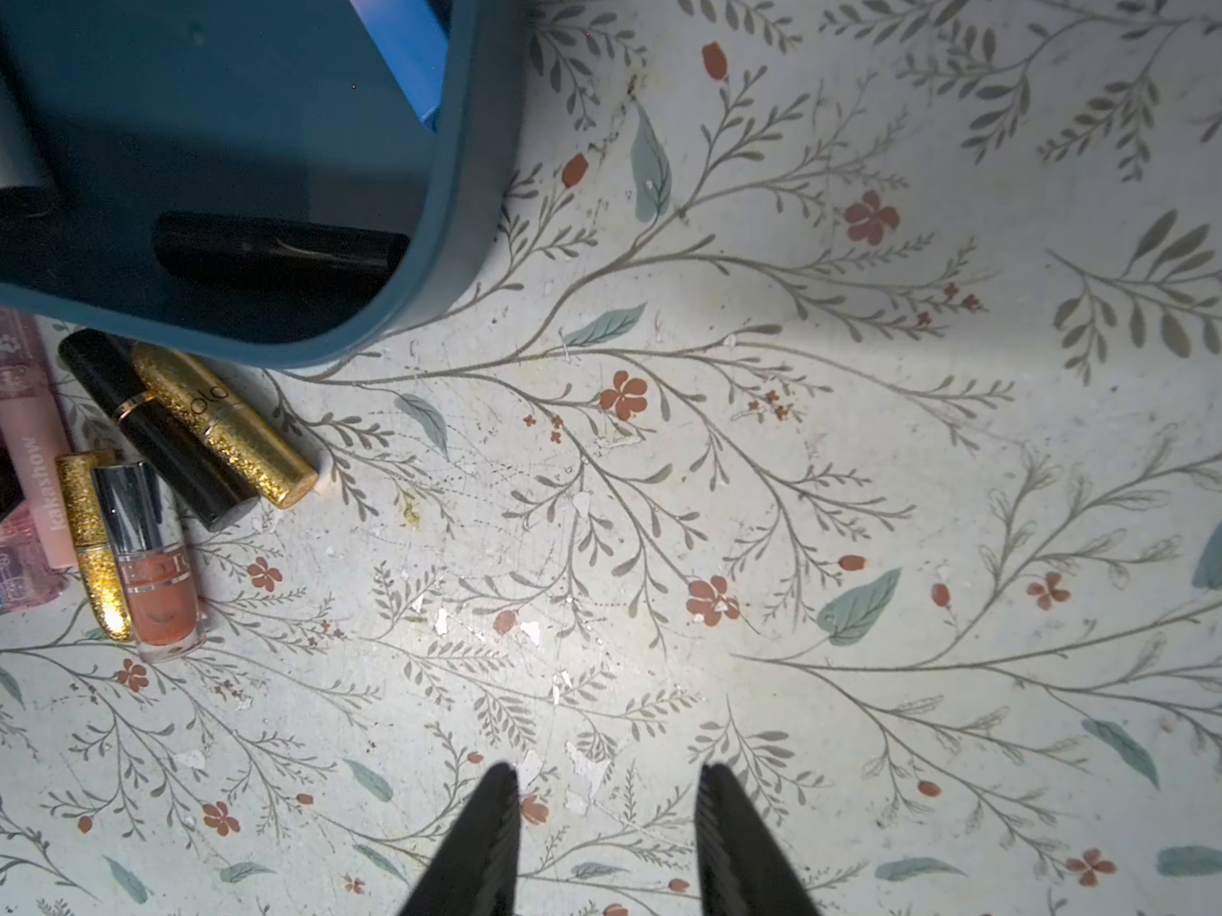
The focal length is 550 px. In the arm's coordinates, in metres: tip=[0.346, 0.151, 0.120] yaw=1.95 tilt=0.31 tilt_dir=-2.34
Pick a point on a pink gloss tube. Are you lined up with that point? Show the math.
Pink gloss tube: at (1, 330)
Where the gripper would land: (658, 573)
Offset right in the picture ≈ -0.251 m
Offset up in the picture ≈ 0.081 m
Picture right, in the arm's axes = (cos(yaw), sin(yaw)) = (cos(1.95), sin(1.95)) = (-0.370, 0.929)
Picture up, in the arm's axes = (-sin(yaw), cos(yaw)) = (-0.929, -0.370)
Move = offset right * picture right + offset up * picture up = -0.251 * (-0.370, 0.929) + 0.081 * (-0.929, -0.370) = (0.018, -0.263) m
New position = tip + move = (0.346, 0.151) + (0.018, -0.263) = (0.364, -0.112) m
Distance to move = sqrt(0.018^2 + (-0.263)^2) = 0.264 m
Lined up (within 0.02 m)? 0.264 >= 0.02, so no
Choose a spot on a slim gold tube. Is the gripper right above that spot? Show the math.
Slim gold tube: at (89, 535)
Where the gripper would land: (658, 573)
Offset right in the picture ≈ -0.218 m
Offset up in the picture ≈ 0.008 m
Picture right, in the arm's axes = (cos(yaw), sin(yaw)) = (cos(1.95), sin(1.95)) = (-0.370, 0.929)
Picture up, in the arm's axes = (-sin(yaw), cos(yaw)) = (-0.929, -0.370)
Move = offset right * picture right + offset up * picture up = -0.218 * (-0.370, 0.929) + 0.008 * (-0.929, -0.370) = (0.073, -0.205) m
New position = tip + move = (0.346, 0.151) + (0.073, -0.205) = (0.419, -0.054) m
Distance to move = sqrt(0.073^2 + (-0.205)^2) = 0.218 m
Lined up (within 0.02 m)? 0.218 >= 0.02, so no
